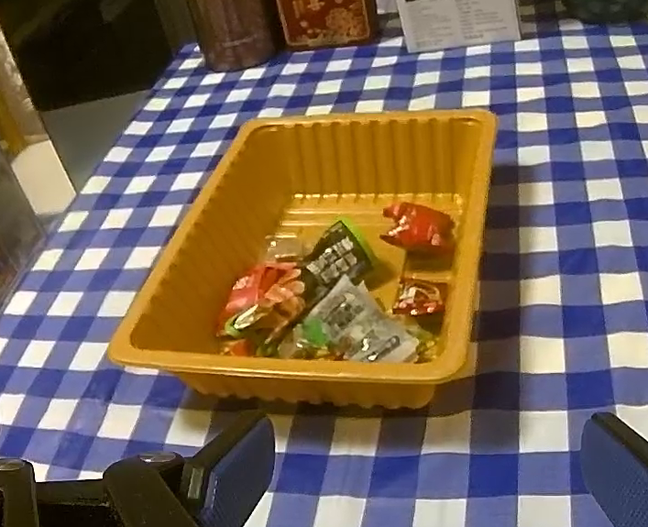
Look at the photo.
How far does the point at (145,75) lie from the point of view of this shot (mm)? Tell me briefly. -> 1070mm or so.
Tell me how far into the scene the point at (346,65) sits, measured from the camera. Report lengths in mm. Answer in a sentence. -> The camera is 769mm from the point at (346,65).
camera to the point at (351,135) distance pls
Report lengths in mm. Answer in a sentence. -> That's 550mm.
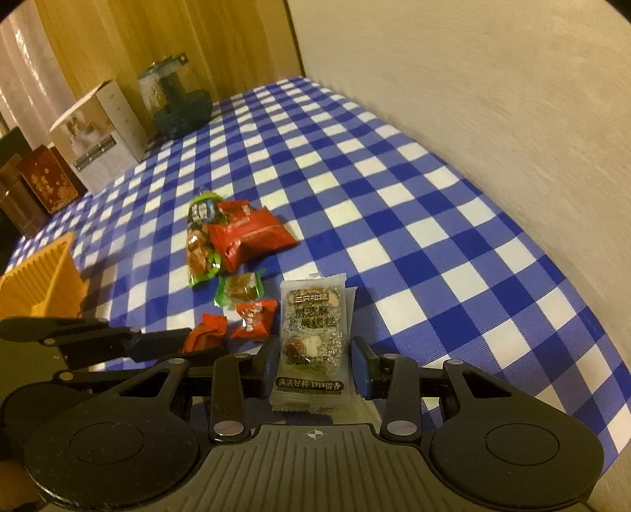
How far does the point at (103,76) lie from the point of view of this shot (mm)? Tell me briefly. -> 397mm or so.
Tell me how far into the scene the point at (272,196) sits, measured from the camera. Report lengths in mm. Answer in a sentence. -> The camera is 302mm from the point at (272,196).
camera to the point at (367,359) distance pls
Report lengths in mm. Answer in a sentence. -> That's 101mm.
